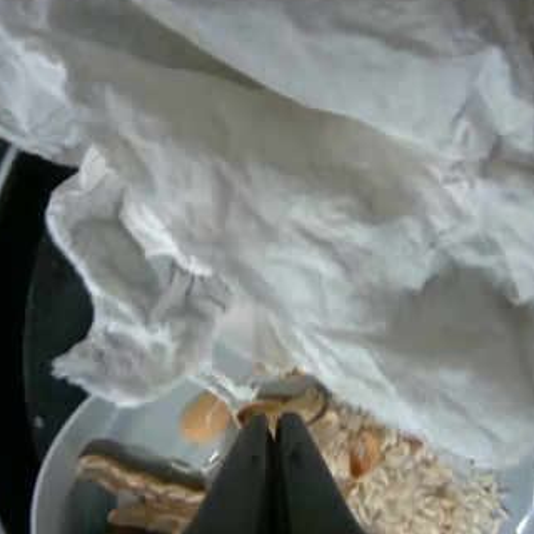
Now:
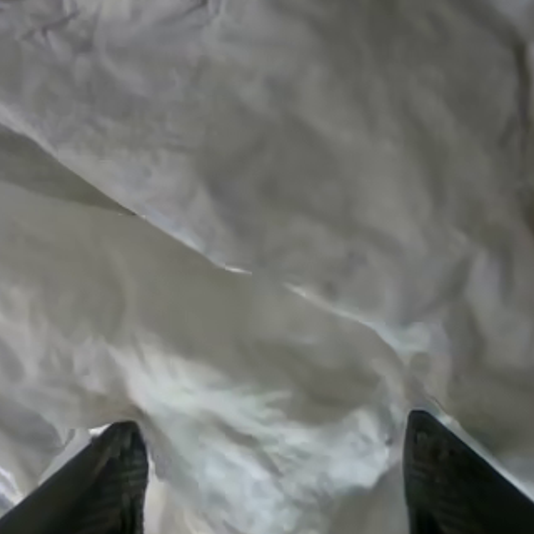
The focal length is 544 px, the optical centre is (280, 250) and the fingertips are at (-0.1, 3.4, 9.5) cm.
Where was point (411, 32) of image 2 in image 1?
out of view
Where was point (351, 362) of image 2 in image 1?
[397, 183]
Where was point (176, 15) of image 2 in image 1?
out of view
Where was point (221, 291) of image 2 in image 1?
[298, 133]
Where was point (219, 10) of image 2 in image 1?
out of view
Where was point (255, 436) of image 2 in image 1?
[329, 239]
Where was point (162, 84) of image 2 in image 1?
out of view
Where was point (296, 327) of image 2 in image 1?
[354, 154]
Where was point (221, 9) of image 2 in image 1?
out of view
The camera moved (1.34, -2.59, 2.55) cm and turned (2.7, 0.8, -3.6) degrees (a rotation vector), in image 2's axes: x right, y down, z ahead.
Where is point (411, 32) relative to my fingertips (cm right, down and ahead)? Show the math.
In image 1: out of view, so can't triangulate
Depth ≈ 9.4 cm
Right of the camera = (x − centre x) × depth / focal length = (411 − 280) × 9.4 / 544 = 2.3 cm
Down from the camera = (y − centre y) × depth / focal length = (32 − 250) × 9.4 / 544 = -3.8 cm
From the fingertips = (right, down, depth) − fingertips = (2.3, -3.8, 9.4) − (-0.1, 3.4, 9.5) = (2.4, -7.2, -0.1) cm
Between the fingers? no
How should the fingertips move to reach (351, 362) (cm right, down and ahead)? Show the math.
In image 1: (397, 183)
Lens distortion: small
Corrected for the turn = (397, 183) rotated by (-2.7, -0.8, 3.6) degrees = (392, 216)
Parallax in y = 216 − 362 = -146 px
Pixels from centre = 216 − 250 = -34 px
Depth = (focal length × move down − pixels from centre × move ahead) / parallax = (544 × (-2.59) − (-34) × 2.55) / (-146) = (-1408.96 − (-86.7)) / (-146) = -1322.26 / (-146) = 9.1 cm
Right of the camera = (x − centre x) × depth / focal length = (351 − 280) × 9.1 / 544 = 1.2 cm
Down from the camera = (y − centre y) × depth / focal length = (362 − 250) × 9.1 / 544 = 1.9 cm
From the fingertips = (right, down, depth) − fingertips = (1.2, 1.9, 9.1) − (-0.1, 3.4, 9.5) = (1.3, -1.5, -0.4) cm
Between the fingers? maybe
